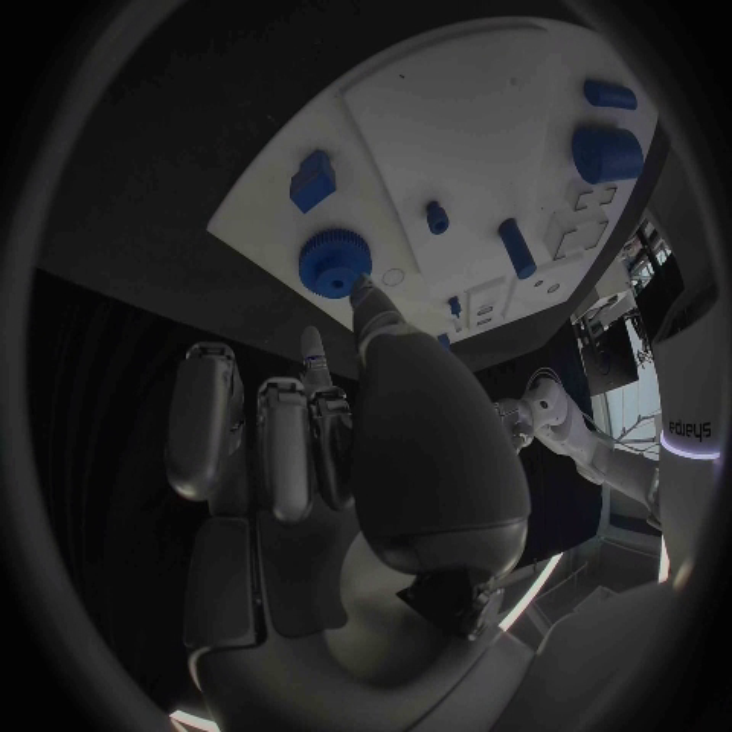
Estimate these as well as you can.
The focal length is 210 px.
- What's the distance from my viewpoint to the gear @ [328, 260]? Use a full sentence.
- The photo places the gear @ [328, 260] at a depth of 144 millimetres.
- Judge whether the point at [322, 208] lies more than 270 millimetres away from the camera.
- No.
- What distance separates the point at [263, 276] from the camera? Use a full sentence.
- As far as I can tell, the point at [263, 276] is 170 millimetres from the camera.
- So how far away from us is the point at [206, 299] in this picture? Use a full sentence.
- The camera sees the point at [206, 299] at a depth of 174 millimetres.
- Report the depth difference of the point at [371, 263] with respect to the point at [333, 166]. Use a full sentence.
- Relative to the camera, the point at [371, 263] is deeper than the point at [333, 166] by 63 millimetres.
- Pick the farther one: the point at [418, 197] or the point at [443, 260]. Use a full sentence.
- Of the pair the point at [418, 197] and the point at [443, 260], the one farther out is the point at [443, 260].
